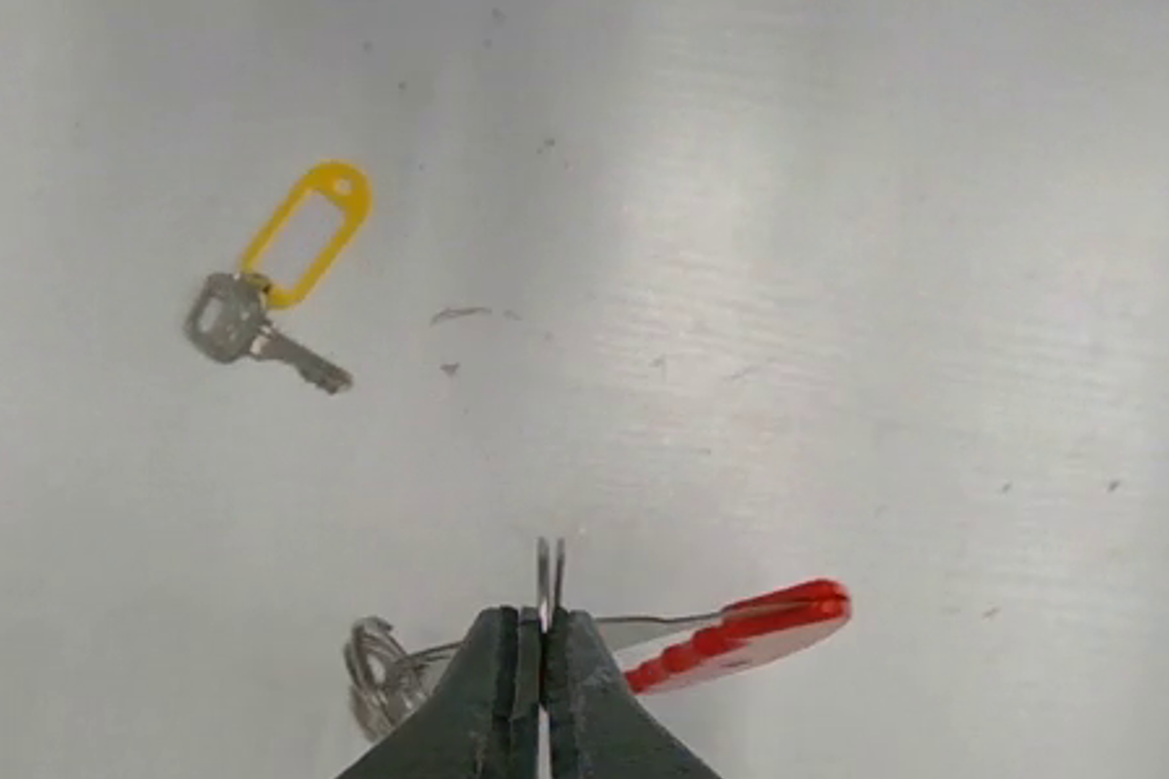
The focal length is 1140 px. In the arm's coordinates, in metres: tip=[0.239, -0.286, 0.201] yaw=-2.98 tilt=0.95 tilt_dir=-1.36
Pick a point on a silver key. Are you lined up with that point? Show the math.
Silver key: at (233, 332)
Going straight down, the gripper lands at: (592, 608)
Error right in the image ≈ -0.108 m
Error up in the image ≈ 0.081 m
Image right, in the arm's axes = (cos(yaw), sin(yaw)) = (cos(-2.98), sin(-2.98)) = (-0.987, -0.161)
Image up, in the arm's axes = (-sin(yaw), cos(yaw)) = (0.161, -0.987)
Move = error right × image right + error up × image up = -0.108 × (-0.987, -0.161) + 0.081 × (0.161, -0.987) = (0.120, -0.063) m
New position = tip + move = (0.239, -0.286) + (0.120, -0.063) = (0.359, -0.349) m
Length of the move = √(0.120² + (-0.063)²) = 0.136 m
Lined up (within 0.02 m)? 0.136 ≥ 0.02, so no
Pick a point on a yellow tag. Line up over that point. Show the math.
Yellow tag: at (334, 181)
Going straight down, the gripper lands at: (592, 608)
Error right in the image ≈ -0.078 m
Error up in the image ≈ 0.126 m
Image right, in the arm's axes = (cos(yaw), sin(yaw)) = (cos(-2.98), sin(-2.98)) = (-0.987, -0.161)
Image up, in the arm's axes = (-sin(yaw), cos(yaw)) = (0.161, -0.987)
Move = error right × image right + error up × image up = -0.078 × (-0.987, -0.161) + 0.126 × (0.161, -0.987) = (0.097, -0.112) m
New position = tip + move = (0.239, -0.286) + (0.097, -0.112) = (0.336, -0.398) m
Length of the move = √(0.097² + (-0.112)²) = 0.148 m
Already lined up (within 0.02 m)? 0.148 ≥ 0.02, so no
